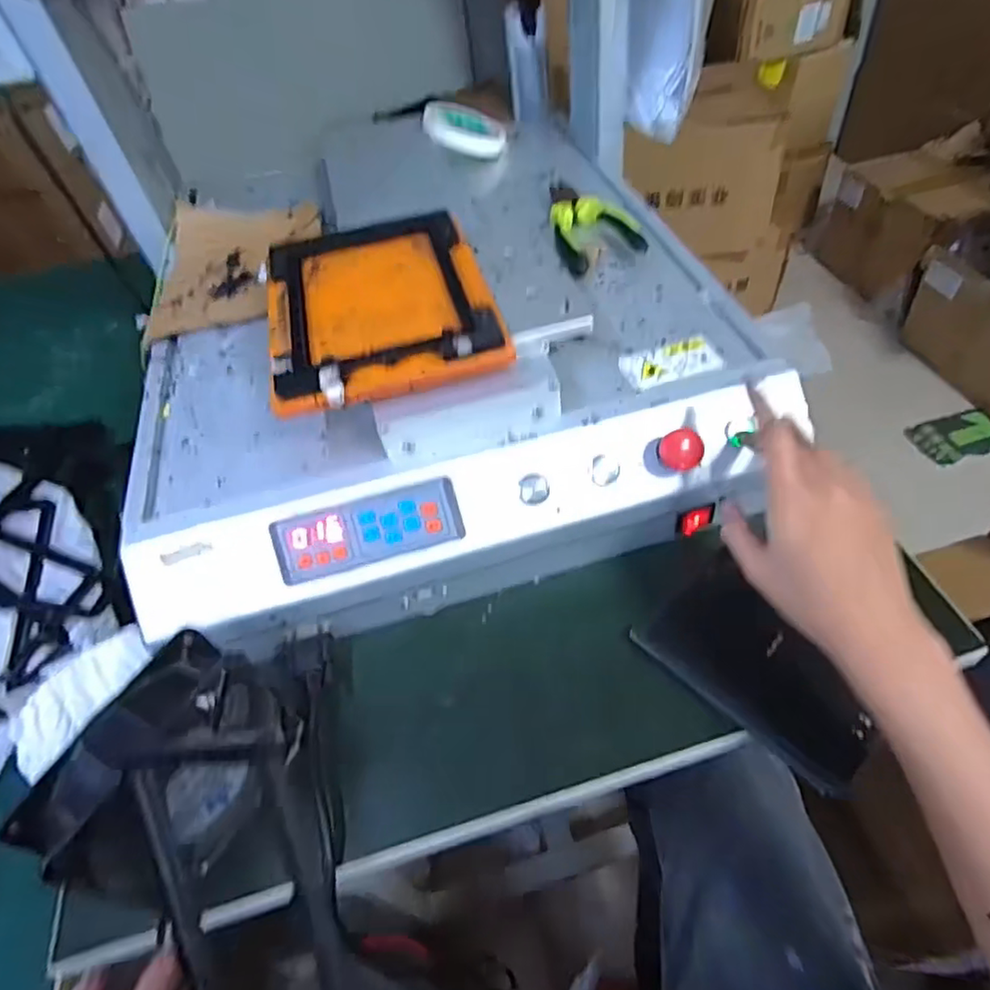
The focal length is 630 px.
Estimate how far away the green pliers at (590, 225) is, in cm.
57.3
